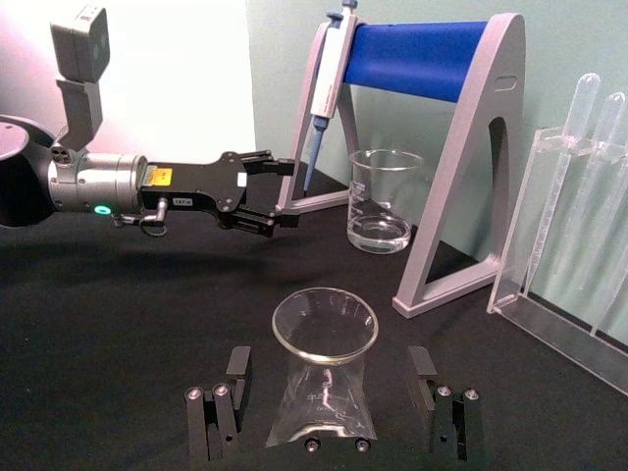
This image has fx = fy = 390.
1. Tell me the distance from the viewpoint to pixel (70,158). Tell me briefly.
32.9 cm from the camera.
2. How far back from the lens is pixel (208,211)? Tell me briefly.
Approximately 37.3 cm.
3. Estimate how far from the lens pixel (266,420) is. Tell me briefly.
28.5 cm from the camera.
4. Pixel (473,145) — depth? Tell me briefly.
Around 34.0 cm.
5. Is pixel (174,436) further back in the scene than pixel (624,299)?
No
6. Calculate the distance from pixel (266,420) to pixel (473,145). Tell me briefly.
~28.5 cm
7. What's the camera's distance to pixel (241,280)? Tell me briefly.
It's about 44.8 cm away.
